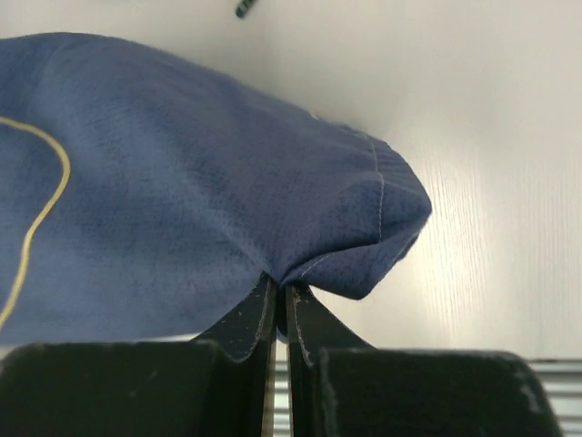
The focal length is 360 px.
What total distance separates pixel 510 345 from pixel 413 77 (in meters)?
0.33

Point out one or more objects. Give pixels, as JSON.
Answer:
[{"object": "mat", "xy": [182, 182]}]

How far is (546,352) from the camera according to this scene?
0.41 meters

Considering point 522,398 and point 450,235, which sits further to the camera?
point 450,235

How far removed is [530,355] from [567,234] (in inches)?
5.83

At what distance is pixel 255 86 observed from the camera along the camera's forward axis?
434mm

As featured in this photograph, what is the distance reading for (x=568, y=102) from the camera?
37.5 cm

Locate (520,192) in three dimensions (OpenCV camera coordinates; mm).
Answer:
(257, -32, 395)

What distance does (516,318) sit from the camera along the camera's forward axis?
1.356 ft

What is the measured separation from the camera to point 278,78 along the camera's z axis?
0.43 metres

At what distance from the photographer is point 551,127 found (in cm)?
38.0

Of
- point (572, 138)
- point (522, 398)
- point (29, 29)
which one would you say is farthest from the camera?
point (29, 29)

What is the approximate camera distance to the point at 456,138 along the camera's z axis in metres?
0.40

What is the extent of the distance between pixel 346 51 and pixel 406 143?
0.13 m

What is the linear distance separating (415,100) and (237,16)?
0.23 metres

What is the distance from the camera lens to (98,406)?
3.0cm

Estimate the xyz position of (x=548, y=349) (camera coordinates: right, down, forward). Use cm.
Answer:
(30.1, 14.9, 41.1)

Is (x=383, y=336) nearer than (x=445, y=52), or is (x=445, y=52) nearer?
(x=445, y=52)
